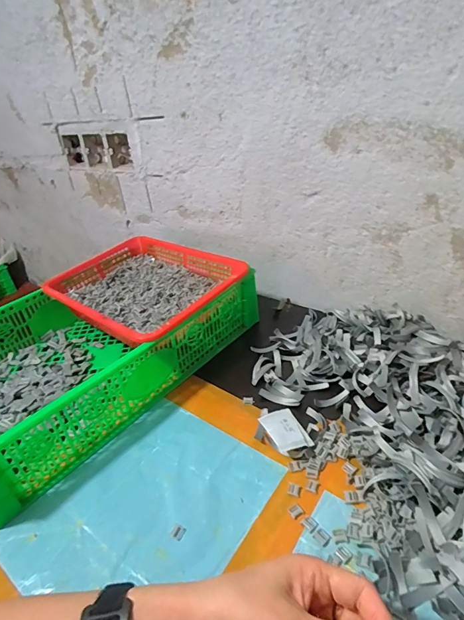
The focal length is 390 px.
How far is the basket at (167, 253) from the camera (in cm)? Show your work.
Endpoints: (41, 287), (248, 266)
True span ≈ 35.2 cm
Span in the image = √((248 − 41)² + (287 − 266)²) = 208 px
Distance = focal length × true span / span in the image = 390 × 35.2 / 208 = 66.0 cm
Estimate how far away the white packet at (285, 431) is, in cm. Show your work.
Endpoints: (257, 420), (314, 444)
True span ≈ 7.2 cm
Span in the image = √((314 − 257)² + (444 − 420)²) = 62 px
Distance = focal length × true span / span in the image = 390 × 7.2 / 62 = 45.3 cm
